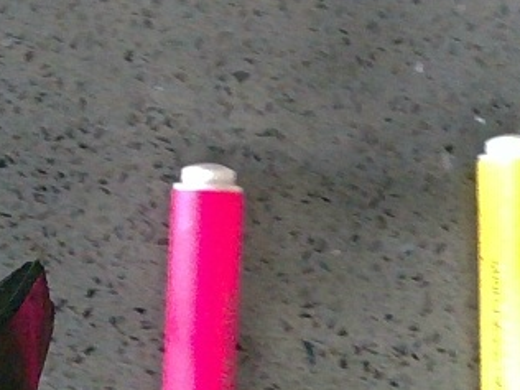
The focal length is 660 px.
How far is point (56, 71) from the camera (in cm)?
15.6
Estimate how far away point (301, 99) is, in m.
0.16
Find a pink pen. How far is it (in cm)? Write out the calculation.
Position in the image: (206, 199)
Endpoints: (165, 343), (234, 346)
Size in pixels = √((234 − 165)² + (346 − 343)²) = 69 px
Physical size ≈ 1.5 cm
Depth = focal length × physical size ÷ size in pixels = 660 × 1.5 ÷ 69 = 14.3 cm
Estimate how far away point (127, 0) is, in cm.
15.9
